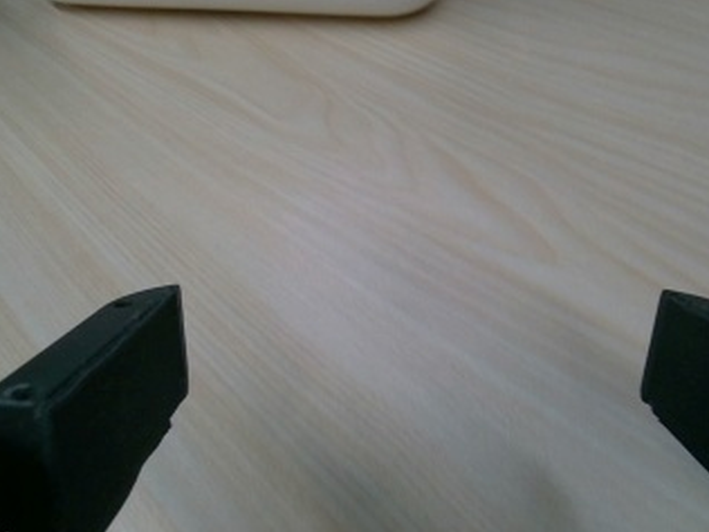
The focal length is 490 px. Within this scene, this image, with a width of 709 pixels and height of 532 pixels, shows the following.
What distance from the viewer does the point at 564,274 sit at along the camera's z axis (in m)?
0.157

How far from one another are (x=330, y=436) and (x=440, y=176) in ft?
0.344

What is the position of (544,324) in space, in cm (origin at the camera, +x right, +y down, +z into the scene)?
(5.8, 1.8, 14.8)

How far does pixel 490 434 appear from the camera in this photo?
130 mm

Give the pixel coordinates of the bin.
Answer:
(261,3)

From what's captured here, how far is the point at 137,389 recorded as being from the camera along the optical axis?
0.245ft

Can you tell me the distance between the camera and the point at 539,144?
19.4 centimetres

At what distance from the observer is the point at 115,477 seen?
69 millimetres

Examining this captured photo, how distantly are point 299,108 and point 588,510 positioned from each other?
0.599 feet

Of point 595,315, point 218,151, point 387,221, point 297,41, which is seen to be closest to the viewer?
point 595,315

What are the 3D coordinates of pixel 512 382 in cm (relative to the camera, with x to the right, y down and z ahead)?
(4.5, 3.3, 13.8)

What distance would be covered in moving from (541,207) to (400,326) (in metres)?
0.071

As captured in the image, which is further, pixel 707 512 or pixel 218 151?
pixel 218 151

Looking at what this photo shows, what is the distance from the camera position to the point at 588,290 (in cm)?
15.3

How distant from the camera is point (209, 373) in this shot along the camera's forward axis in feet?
0.478

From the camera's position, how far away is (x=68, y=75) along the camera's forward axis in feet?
0.810

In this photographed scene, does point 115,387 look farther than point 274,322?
No

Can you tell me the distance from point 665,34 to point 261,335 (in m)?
0.240
